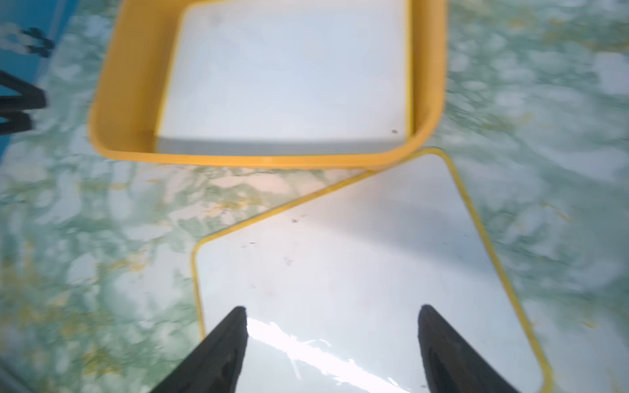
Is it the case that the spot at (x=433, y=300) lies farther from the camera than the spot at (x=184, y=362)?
yep
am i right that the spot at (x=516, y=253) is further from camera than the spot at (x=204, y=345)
yep
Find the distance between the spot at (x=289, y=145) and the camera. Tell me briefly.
Roughly 240 millimetres.
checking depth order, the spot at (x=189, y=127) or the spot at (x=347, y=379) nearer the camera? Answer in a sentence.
The spot at (x=347, y=379) sits closer.
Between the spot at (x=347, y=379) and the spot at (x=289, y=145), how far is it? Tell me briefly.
218 millimetres or so.
